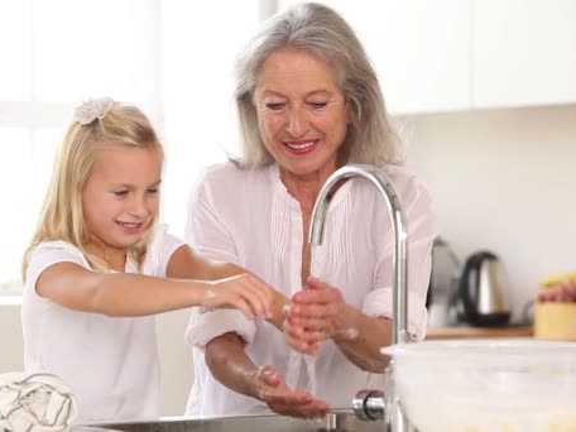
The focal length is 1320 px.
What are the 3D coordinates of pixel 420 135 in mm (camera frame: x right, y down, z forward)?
(415, -252, 4152)

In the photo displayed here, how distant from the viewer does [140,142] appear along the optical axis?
2053mm

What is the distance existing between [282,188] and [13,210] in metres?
1.80

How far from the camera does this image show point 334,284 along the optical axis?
83.6 inches

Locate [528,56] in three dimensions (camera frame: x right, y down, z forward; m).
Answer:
(0.62, -0.41, 3.44)

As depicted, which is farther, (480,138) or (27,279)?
(480,138)

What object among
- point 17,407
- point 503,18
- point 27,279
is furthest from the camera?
point 503,18

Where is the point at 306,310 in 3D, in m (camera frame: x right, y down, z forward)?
(0.02, 0.13, 1.76)

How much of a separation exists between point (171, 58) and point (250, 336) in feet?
6.49

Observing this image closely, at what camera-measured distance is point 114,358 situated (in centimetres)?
206

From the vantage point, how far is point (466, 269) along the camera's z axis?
3826mm

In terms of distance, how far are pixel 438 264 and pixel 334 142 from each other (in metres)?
2.00

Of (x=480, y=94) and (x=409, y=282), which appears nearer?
(x=409, y=282)

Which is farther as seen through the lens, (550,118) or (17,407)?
(550,118)

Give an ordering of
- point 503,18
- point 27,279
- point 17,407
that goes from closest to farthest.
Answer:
1. point 17,407
2. point 27,279
3. point 503,18

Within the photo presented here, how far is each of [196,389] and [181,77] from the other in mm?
1841

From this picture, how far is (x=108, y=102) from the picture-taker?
6.94ft

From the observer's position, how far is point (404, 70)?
12.1 feet

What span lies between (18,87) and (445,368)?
2.68m

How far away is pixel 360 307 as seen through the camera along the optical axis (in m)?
2.11

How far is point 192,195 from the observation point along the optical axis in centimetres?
218

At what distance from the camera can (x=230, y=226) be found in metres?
2.15

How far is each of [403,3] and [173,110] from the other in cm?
75
